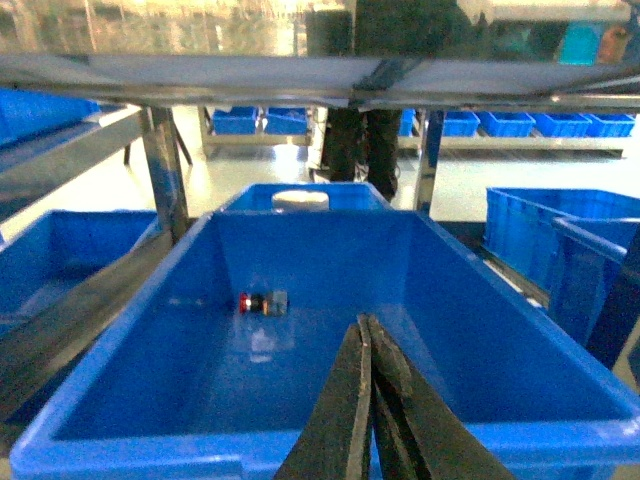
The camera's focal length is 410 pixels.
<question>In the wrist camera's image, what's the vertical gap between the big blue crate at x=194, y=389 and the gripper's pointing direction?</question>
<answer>31.9cm down</answer>
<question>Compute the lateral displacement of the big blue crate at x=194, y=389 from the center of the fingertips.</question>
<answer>16.5cm to the left</answer>
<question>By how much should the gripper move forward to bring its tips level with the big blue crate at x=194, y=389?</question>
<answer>~25.5cm</answer>
